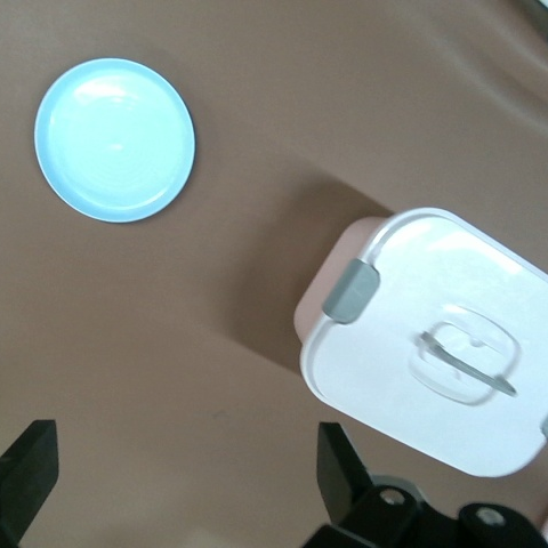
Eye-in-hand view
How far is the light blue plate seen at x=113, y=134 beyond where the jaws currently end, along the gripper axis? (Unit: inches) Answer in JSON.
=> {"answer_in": 15.1}
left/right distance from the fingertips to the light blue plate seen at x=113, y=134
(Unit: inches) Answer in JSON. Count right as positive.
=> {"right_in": -4.4}
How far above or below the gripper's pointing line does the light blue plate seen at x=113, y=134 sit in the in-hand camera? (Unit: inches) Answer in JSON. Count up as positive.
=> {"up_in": 8.0}
